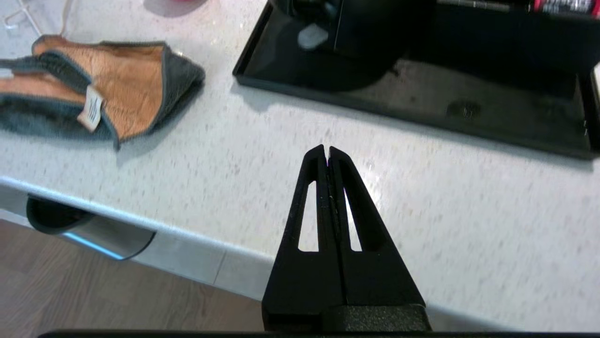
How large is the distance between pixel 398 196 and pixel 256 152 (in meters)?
0.14

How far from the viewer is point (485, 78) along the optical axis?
0.33 metres

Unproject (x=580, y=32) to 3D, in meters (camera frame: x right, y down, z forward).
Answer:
(0.254, -0.124, 0.280)

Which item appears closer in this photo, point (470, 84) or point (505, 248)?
point (505, 248)

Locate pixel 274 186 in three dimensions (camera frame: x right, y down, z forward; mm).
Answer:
(-26, 16, 283)

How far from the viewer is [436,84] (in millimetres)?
328

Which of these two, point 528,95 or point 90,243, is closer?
point 528,95

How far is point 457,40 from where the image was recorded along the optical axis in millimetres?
323

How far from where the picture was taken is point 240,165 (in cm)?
29.2

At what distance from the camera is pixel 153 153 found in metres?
0.29

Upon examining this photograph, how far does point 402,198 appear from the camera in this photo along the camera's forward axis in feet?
0.91

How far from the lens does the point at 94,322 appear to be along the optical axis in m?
0.98

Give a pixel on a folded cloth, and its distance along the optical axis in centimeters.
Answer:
(108,88), 27.6 centimeters

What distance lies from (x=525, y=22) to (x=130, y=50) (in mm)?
398

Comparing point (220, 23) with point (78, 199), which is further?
point (220, 23)

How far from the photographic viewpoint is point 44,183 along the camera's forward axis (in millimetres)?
279

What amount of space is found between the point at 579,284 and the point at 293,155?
0.26 m

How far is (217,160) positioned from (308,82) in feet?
0.42
